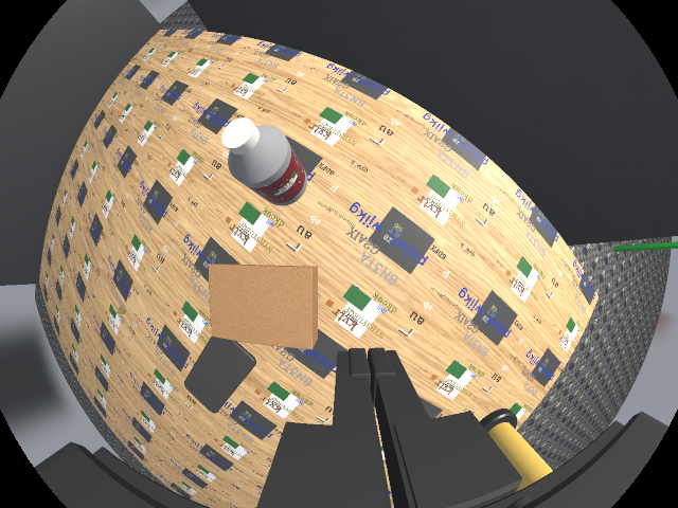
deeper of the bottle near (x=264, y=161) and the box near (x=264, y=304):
The box.
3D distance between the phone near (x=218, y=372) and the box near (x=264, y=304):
159 mm.
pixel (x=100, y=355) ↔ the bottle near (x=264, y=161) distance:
657 mm.
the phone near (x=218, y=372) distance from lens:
287 mm.
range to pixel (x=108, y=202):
326 mm.
